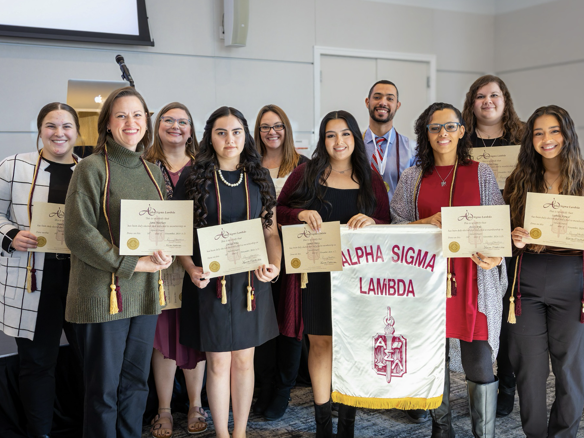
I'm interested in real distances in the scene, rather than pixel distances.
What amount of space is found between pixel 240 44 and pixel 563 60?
4375 mm

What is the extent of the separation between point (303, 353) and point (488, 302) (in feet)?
5.09

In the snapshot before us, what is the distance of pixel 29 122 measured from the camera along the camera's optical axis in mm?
4892

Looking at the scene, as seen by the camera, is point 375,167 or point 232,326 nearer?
point 232,326

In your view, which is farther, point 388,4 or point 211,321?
point 388,4

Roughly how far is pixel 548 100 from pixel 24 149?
261 inches

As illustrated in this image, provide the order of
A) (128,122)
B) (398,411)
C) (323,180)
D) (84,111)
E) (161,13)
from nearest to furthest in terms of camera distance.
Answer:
(128,122) < (323,180) < (398,411) < (84,111) < (161,13)

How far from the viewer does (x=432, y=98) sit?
7028mm

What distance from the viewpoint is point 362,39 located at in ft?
21.2

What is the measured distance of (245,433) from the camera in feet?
8.42

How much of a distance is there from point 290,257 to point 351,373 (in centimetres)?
67

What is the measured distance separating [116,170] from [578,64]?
21.4ft

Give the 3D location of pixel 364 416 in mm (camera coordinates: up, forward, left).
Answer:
(-1186, 2920, -437)

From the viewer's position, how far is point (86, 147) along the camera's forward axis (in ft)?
11.1

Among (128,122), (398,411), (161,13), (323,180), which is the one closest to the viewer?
(128,122)

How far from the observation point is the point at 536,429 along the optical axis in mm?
2268

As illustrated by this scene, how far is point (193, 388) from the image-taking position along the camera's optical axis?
9.27 feet

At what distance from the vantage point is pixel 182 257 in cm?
224

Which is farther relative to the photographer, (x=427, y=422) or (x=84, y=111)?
(x=84, y=111)

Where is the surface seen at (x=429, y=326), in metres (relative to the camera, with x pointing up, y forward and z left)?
(-0.51, 2.29, -0.65)

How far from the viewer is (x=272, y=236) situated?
92.2 inches

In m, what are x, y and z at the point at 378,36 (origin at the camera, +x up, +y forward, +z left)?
(2.46, 6.58, -1.17)

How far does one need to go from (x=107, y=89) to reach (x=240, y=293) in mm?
3397
